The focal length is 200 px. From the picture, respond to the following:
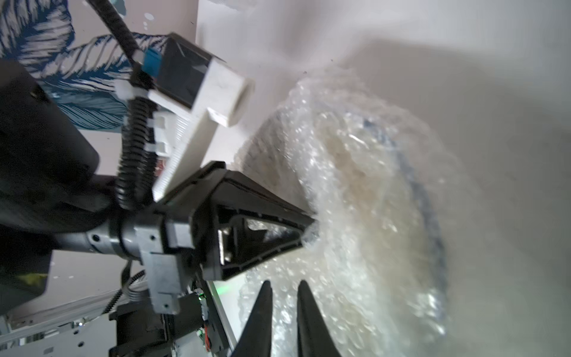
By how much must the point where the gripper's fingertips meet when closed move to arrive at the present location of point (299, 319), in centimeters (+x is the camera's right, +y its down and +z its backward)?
(0.5, -0.2, 2.1)

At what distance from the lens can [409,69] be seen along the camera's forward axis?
11.2cm

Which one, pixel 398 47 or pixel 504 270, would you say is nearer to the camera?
pixel 504 270

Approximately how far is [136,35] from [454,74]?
0.564 meters

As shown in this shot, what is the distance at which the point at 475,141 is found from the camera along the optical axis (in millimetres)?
92

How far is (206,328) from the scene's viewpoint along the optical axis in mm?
362

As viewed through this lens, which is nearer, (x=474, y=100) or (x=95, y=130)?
(x=474, y=100)

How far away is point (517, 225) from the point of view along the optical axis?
0.085 m

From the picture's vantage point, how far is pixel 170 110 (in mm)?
117

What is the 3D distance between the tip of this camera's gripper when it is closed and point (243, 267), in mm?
47

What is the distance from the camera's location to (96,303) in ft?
1.987

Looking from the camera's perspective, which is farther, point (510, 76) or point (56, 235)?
point (56, 235)

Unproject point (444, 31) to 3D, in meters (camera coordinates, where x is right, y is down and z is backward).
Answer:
(0.080, -0.068, -0.100)

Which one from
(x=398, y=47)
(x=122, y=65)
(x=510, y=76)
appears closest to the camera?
(x=510, y=76)

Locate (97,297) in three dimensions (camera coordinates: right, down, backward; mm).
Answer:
(-555, 335, -599)

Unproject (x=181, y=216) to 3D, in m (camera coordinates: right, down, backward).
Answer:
(-0.050, 0.018, -0.098)

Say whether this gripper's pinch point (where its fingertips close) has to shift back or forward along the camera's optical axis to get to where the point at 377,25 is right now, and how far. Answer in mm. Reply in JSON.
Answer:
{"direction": "forward", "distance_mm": 29}

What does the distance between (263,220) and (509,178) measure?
0.394ft

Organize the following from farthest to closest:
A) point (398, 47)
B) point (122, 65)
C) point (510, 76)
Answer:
point (122, 65) > point (398, 47) > point (510, 76)

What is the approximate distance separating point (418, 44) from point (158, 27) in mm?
535

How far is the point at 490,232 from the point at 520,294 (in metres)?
0.025

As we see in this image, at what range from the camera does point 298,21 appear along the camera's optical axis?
7.02 inches

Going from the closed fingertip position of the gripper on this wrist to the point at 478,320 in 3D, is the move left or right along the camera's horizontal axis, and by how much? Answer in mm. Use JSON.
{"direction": "right", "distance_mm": 93}

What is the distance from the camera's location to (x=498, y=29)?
8.6 centimetres

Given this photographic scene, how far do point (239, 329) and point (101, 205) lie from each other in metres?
0.273

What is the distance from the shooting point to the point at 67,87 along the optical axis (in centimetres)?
39.9
